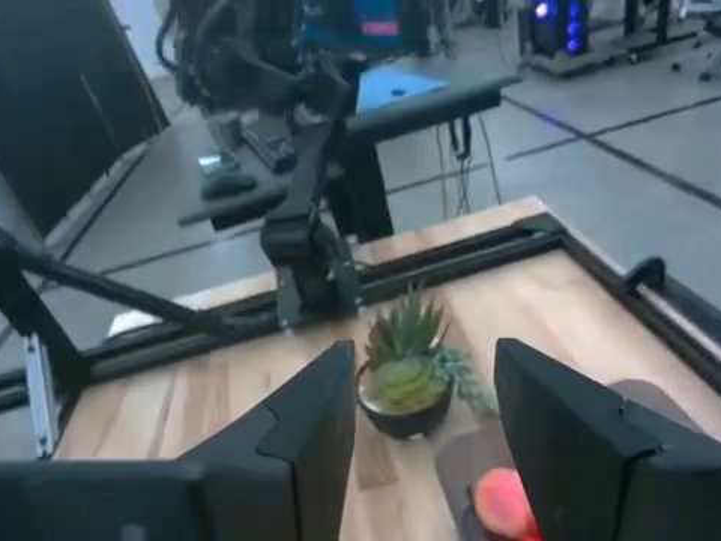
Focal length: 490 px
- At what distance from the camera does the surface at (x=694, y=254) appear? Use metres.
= 2.0
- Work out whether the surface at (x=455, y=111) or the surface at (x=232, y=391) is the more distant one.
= surface at (x=455, y=111)
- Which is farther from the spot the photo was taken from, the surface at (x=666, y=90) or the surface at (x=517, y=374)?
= surface at (x=666, y=90)
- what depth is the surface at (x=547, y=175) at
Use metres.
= 2.8
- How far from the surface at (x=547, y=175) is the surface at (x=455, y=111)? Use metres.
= 2.0
